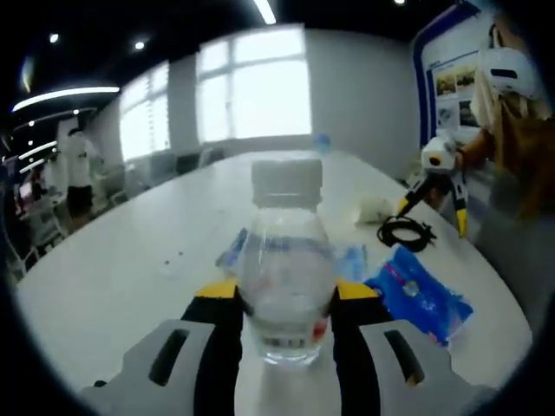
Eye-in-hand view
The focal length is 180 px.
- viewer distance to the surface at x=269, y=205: 7.8 centimeters
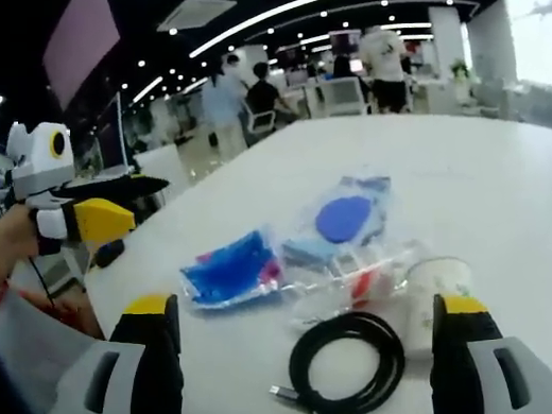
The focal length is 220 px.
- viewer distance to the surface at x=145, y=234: 50.0 centimeters
